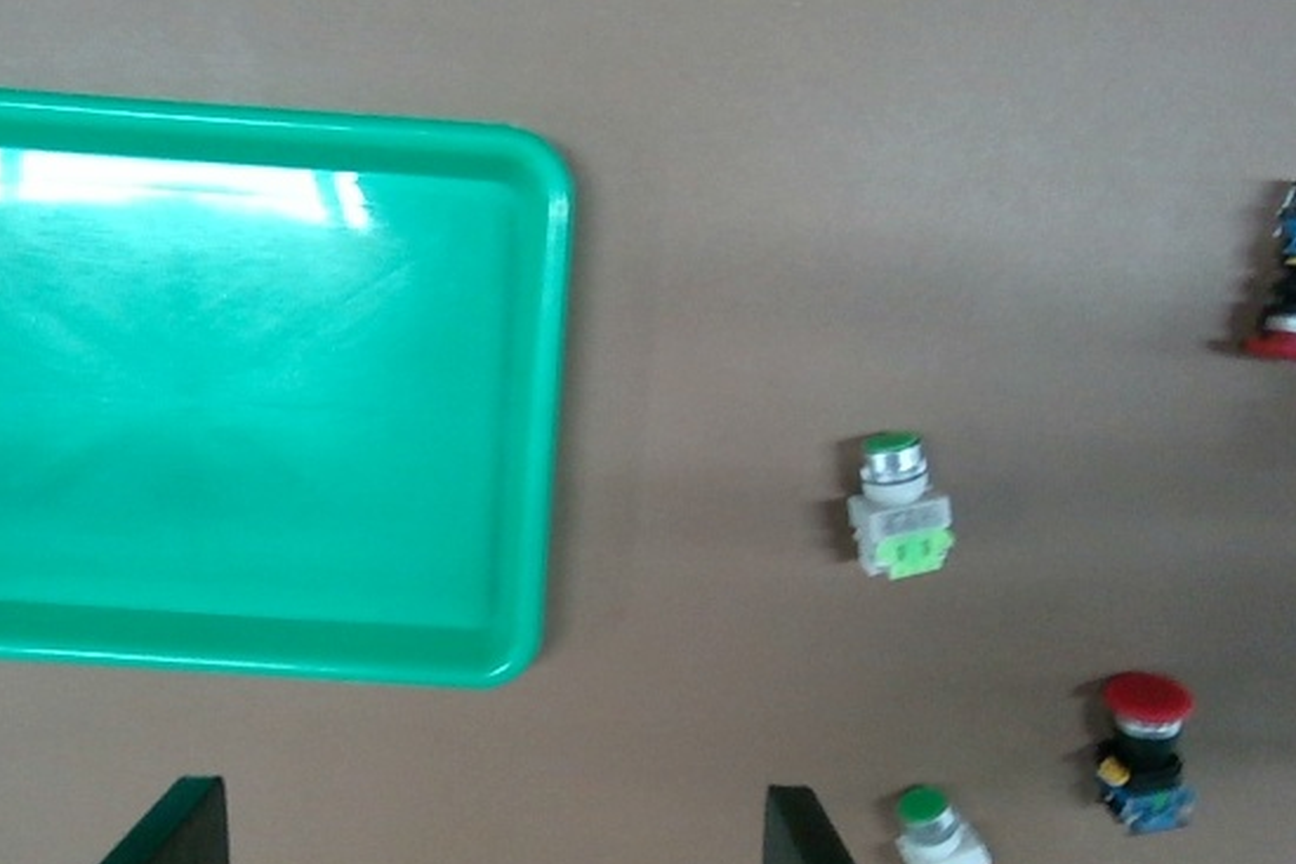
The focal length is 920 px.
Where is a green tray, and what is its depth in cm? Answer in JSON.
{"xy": [173, 387], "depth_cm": 41.6}
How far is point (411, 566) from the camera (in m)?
0.444
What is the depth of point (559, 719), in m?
0.472
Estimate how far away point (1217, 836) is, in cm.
50.5
